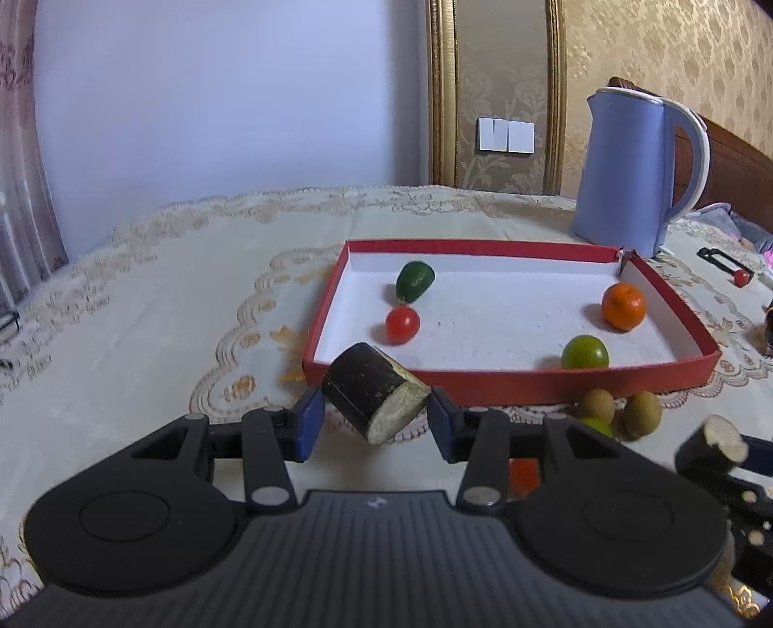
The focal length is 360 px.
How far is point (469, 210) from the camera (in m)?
0.56
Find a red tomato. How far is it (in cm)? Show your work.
Position in the image: (402, 323)
Edge pixels: (402, 304), (402, 344)
Size in the image = 344 - 304 = 40 px
Physical size ~ 3.0 cm
Depth = focal length * physical size / size in the image = 360 * 3.0 / 40 = 27.0 cm
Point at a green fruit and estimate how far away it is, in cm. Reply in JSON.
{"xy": [585, 352], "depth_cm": 20.9}
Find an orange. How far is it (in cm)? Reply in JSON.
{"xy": [623, 305], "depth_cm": 26.0}
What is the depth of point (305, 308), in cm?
31.7
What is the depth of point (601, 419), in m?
0.18
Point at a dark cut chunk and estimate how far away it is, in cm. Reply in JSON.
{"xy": [374, 398], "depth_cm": 13.2}
